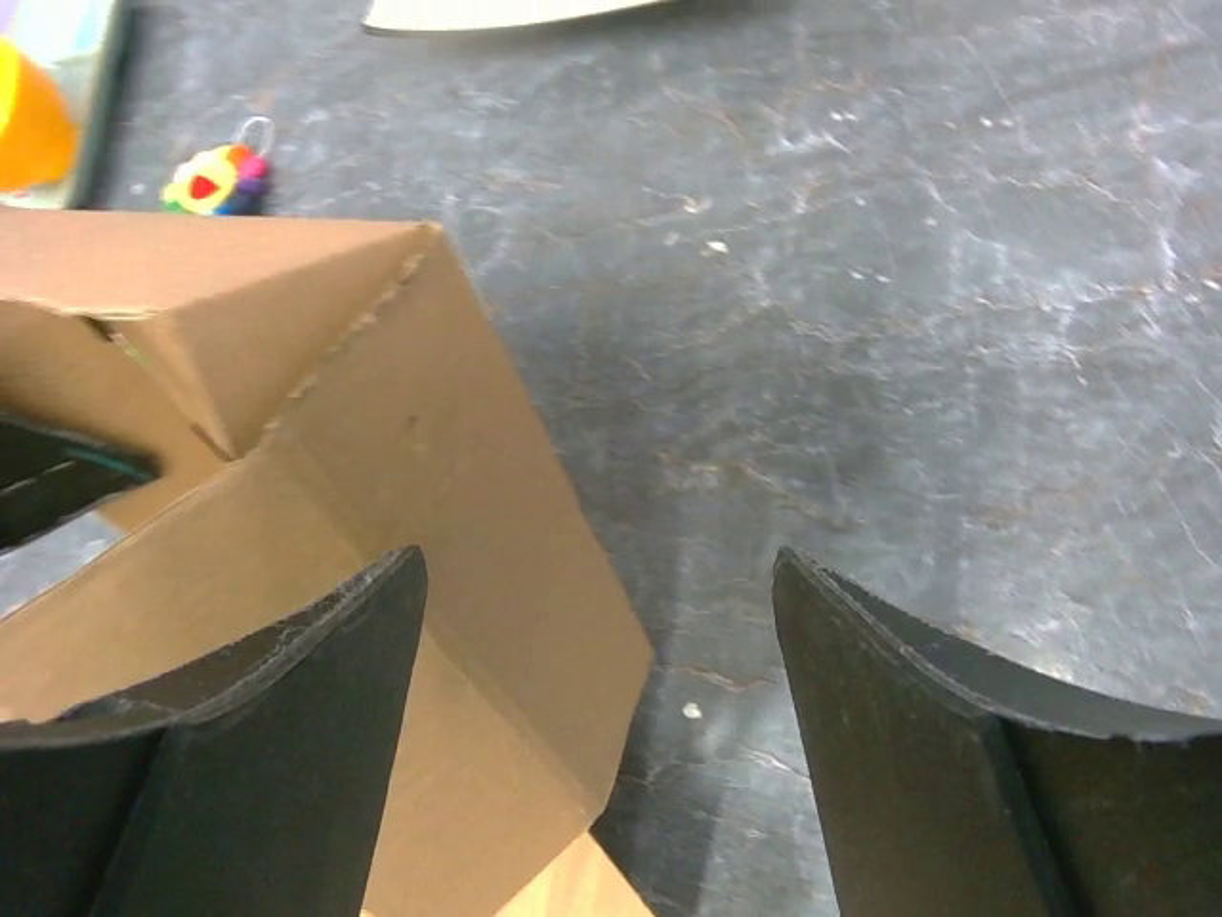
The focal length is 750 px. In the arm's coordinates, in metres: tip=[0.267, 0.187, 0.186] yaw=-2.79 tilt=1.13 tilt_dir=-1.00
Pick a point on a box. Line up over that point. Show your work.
Box: pixel (316, 377)
Going straight down, the gripper lands at: (785, 594)
Gap right in the picture ≈ -0.044 m
Gap up in the picture ≈ 0.035 m
Picture right, in the arm's axes = (cos(yaw), sin(yaw)) = (cos(-2.79), sin(-2.79)) = (-0.939, -0.344)
Picture up, in the arm's axes = (-sin(yaw), cos(yaw)) = (0.344, -0.939)
Move = gap right * picture right + gap up * picture up = -0.044 * (-0.939, -0.344) + 0.035 * (0.344, -0.939) = (0.053, -0.018) m
Goal = tip + move = (0.267, 0.187) + (0.053, -0.018) = (0.320, 0.169) m
Distance to move = sqrt(0.053^2 + (-0.018)^2) = 0.056 m
Lined up to begin with (within 0.02 m)? 0.056 >= 0.02, so no
